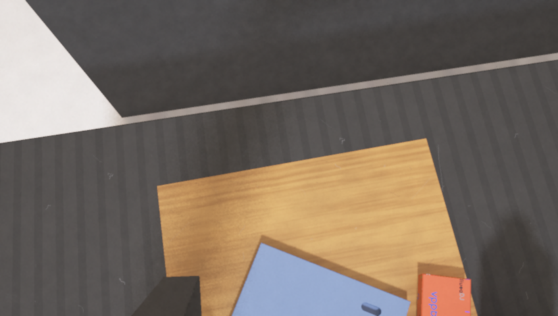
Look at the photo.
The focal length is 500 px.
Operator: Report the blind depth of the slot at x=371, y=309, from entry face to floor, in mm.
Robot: 8 mm
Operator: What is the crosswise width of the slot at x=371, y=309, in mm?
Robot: 8 mm
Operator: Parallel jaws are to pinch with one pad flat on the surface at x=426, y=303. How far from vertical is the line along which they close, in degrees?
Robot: 0°
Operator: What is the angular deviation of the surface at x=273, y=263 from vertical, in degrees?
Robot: 90°
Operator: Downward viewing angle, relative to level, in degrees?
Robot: 72°
